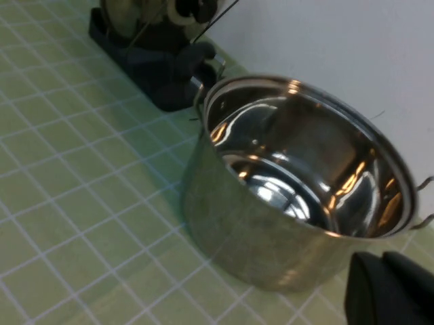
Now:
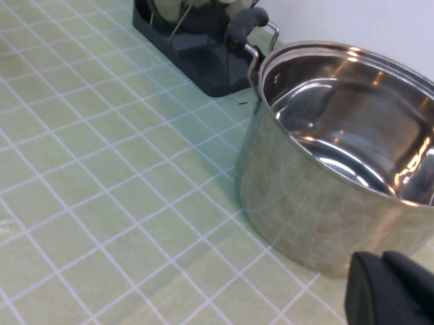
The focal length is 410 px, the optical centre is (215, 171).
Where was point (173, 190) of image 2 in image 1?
[119, 202]
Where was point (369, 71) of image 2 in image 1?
[309, 103]
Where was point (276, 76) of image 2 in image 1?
[222, 102]
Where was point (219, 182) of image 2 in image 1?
[165, 195]
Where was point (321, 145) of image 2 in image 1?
[264, 164]
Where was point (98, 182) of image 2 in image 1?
[43, 191]
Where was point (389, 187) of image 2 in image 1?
[324, 208]
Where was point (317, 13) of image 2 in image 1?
[269, 38]
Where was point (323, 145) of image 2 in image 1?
[266, 165]
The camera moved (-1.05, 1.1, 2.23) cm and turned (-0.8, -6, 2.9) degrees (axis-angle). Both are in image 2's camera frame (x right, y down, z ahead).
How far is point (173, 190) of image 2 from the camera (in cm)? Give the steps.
Same point in image 1: (119, 202)
Lens distortion: small
Corrected for the turn = (119, 202) rotated by (0.8, 6, -2.9) degrees = (165, 199)
Parallax in y = 199 - 190 = 9 px, too small to triangulate
Depth by eye ≈ 42.3 cm
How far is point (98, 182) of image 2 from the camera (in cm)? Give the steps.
Same point in image 1: (43, 191)
Lens distortion: small
Corrected for the turn = (43, 191) rotated by (0.8, 6, -2.9) degrees = (93, 192)
Parallax in y = 192 - 182 = 10 px
Pixels from centre = 192 - 171 = 21 px
Depth = (focal length × move down - pixels from centre × move ahead) / parallax = (410 × 1.1 - 21 × 2.23) / 10 = (451 - 46.83) / 10 = 404.17 / 10 = 40.4 cm
